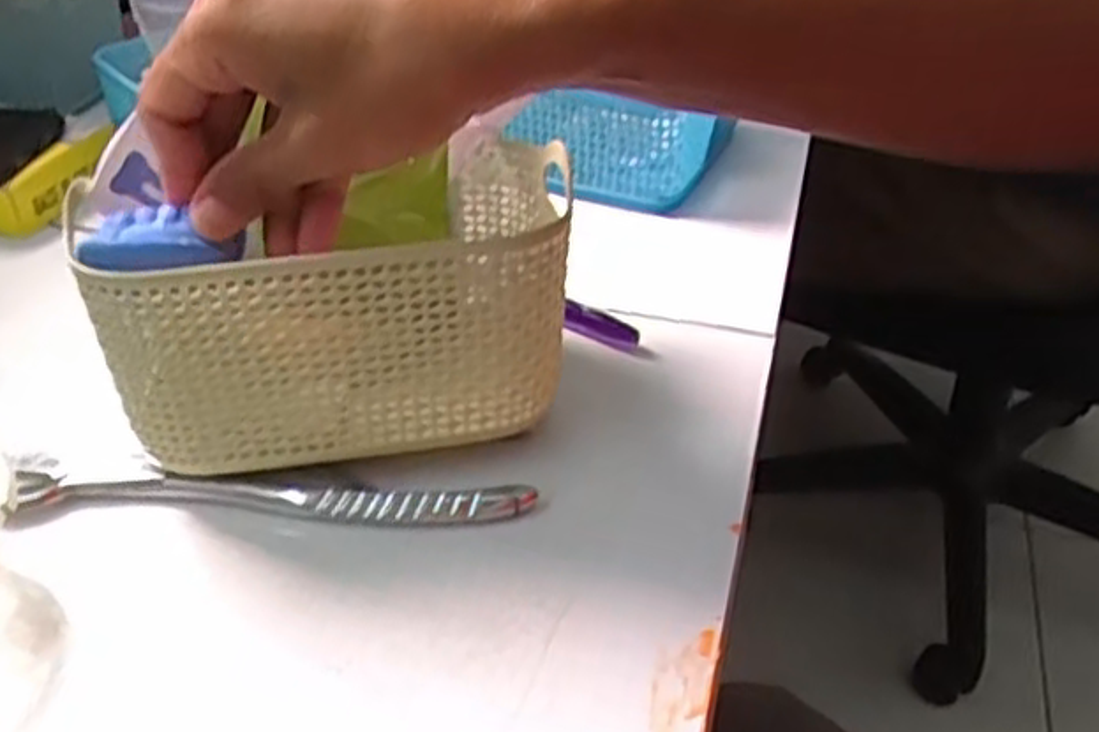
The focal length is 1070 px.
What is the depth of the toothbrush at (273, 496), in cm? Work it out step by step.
Opposite edges: (12, 492), (534, 509)
Physical size across the view ≈ 18.2 cm
Size in pixels = sqrt((534 - 12)^2 + (509 - 492)^2) = 522 px
Distance = focal length * physical size / size in pixels = 1070 * 18.2 / 522 = 37.3 cm
